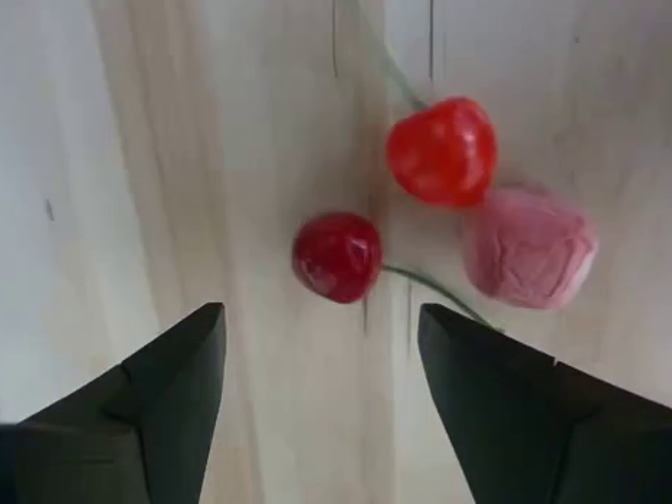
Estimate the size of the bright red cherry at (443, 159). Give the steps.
Real size ≈ 2.4 cm
Endpoints: (395, 182), (495, 135)
Size in pixels = sqrt((495 - 395)^2 + (182 - 135)^2) = 110 px
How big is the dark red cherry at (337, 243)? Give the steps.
Real size ≈ 2.4 cm
Endpoints: (337, 212), (337, 303)
Size in pixels = 303 - 212 = 91 px
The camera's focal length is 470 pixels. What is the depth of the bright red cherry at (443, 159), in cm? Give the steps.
Depth = focal length * real size / size in pixels = 470 * 2.4 / 110 = 10.3 cm
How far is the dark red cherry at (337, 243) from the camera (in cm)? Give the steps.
Depth = focal length * real size / size in pixels = 470 * 2.4 / 91 = 12.4 cm
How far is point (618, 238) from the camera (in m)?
0.122
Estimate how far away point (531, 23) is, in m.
0.110
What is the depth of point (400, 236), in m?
0.128
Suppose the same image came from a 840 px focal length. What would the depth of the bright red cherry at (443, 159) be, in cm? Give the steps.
Depth = focal length * real size / size in pixels = 840 * 2.4 / 110 = 18.3 cm
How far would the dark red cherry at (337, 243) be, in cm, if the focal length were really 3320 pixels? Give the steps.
Depth = focal length * real size / size in pixels = 3320 * 2.4 / 91 = 87.6 cm
